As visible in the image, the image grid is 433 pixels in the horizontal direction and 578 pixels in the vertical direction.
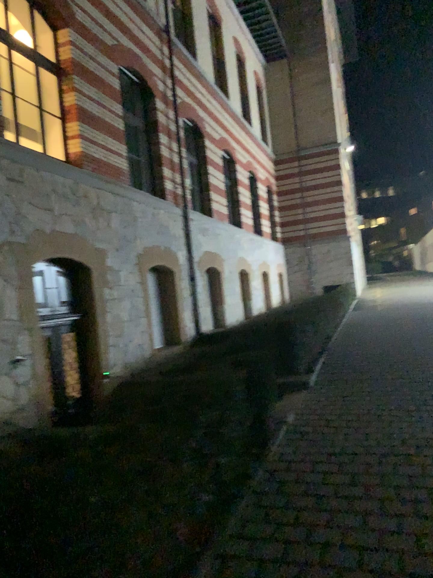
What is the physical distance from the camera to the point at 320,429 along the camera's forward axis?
4.66 meters

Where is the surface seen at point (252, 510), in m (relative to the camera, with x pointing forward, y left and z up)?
(3.11, -0.24, -1.47)

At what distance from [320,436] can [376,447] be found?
0.58m

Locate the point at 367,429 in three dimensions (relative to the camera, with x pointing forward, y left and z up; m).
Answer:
(4.49, -1.42, -1.37)

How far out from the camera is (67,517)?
181 centimetres

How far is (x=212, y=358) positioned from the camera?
4.47 m

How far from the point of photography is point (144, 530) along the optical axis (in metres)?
2.33

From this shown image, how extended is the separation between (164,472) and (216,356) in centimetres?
207

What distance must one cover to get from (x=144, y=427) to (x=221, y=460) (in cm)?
82

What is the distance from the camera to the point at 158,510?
2533mm

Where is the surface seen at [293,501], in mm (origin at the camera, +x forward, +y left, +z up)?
(3188, -515, -1448)

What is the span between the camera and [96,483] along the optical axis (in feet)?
6.91

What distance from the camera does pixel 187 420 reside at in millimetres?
2951

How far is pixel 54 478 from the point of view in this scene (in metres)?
1.93

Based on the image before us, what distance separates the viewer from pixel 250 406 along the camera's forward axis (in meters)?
4.59
